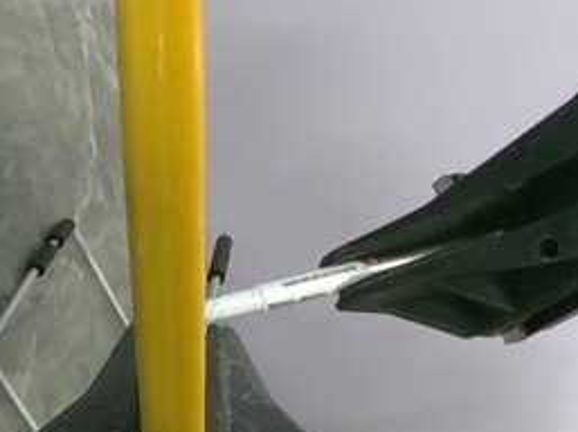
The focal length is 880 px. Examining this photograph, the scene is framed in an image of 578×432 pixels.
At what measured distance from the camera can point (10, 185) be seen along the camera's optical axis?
0.506m

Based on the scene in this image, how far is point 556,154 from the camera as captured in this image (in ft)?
1.108

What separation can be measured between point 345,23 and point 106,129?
0.819ft

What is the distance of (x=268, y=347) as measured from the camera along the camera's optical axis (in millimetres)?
855

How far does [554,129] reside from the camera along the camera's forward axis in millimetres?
339

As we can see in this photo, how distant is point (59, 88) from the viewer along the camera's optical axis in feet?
2.031

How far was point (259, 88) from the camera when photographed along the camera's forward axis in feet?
2.691

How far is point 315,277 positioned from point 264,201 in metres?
0.512

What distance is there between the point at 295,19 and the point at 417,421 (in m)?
0.398

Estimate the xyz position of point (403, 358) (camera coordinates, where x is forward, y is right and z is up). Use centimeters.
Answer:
(84.4, 10.8, -13.6)

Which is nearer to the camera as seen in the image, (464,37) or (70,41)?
(70,41)

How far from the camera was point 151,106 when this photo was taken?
78 mm

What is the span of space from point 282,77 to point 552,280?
50.4cm

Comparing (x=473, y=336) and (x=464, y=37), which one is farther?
(x=464, y=37)

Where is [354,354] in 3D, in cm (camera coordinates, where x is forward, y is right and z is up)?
(84.9, 6.2, -13.3)

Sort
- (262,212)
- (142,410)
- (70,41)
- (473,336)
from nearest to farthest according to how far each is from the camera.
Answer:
1. (142,410)
2. (473,336)
3. (70,41)
4. (262,212)

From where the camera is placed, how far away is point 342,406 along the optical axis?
0.861 metres

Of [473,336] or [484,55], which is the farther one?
[484,55]

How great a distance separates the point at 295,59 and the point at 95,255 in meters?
0.312

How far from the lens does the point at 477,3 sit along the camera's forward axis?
783mm

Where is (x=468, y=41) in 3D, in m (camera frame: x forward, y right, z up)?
(0.789, 0.157, 0.153)

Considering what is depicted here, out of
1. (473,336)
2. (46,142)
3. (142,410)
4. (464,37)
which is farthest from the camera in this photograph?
(464,37)

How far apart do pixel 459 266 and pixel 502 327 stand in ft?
0.160
